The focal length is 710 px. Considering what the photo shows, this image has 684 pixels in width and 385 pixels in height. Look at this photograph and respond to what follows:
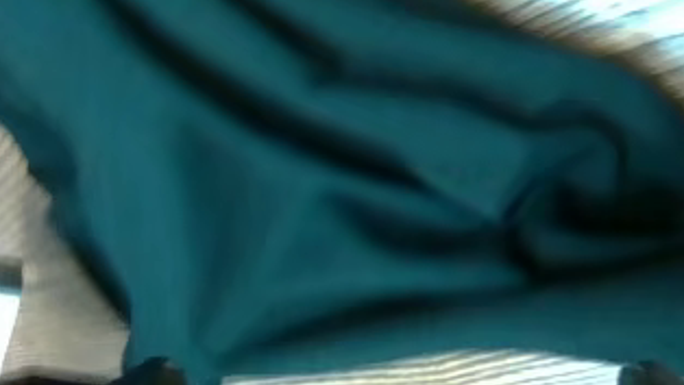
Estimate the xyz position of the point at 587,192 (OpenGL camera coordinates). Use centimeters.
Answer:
(7.3, 0.0, -20.6)

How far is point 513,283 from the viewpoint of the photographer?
8.74 inches

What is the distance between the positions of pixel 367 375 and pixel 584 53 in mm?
171

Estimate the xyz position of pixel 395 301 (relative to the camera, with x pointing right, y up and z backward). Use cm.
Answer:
(1.9, -3.7, -24.7)

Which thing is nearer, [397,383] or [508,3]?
[508,3]

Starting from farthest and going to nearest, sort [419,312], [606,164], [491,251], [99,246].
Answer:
[99,246], [419,312], [491,251], [606,164]

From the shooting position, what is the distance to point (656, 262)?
0.645 feet

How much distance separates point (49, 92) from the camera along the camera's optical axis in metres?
0.294

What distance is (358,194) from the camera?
23.6 centimetres

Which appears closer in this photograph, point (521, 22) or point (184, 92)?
point (521, 22)

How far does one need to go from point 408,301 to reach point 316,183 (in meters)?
0.051

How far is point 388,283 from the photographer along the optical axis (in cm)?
24.3

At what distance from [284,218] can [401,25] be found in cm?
8.1

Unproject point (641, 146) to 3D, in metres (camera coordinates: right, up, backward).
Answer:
(0.085, 0.013, -0.195)

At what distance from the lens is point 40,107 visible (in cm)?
31.4

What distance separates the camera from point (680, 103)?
0.193 metres

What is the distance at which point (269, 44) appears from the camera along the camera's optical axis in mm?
234

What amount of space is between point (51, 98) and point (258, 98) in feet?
0.344

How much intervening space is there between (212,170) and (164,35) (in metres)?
0.051

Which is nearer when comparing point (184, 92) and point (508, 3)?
point (508, 3)

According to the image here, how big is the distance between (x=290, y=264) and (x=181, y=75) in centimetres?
7.8

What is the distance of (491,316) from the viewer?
0.228 metres

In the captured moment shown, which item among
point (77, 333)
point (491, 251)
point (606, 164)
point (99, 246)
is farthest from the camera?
point (77, 333)
